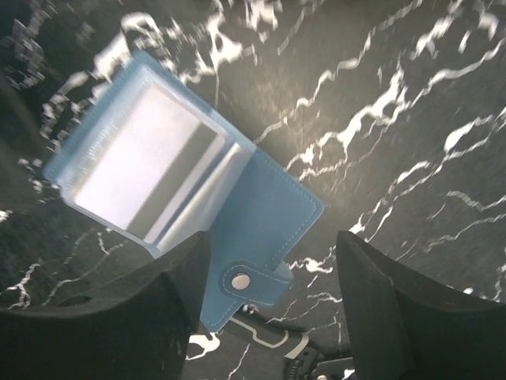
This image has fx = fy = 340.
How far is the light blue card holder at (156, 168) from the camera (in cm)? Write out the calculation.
Real span ~ 9.7 cm
Edges: (146, 247), (242, 135)
Span in the image = sqrt((242 - 146)**2 + (247 - 135)**2) = 148 px
Distance = focal length * real span / span in the image = 340 * 9.7 / 148 = 22.3 cm
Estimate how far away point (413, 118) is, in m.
0.240
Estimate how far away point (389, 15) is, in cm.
22.5
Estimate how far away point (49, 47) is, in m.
0.210
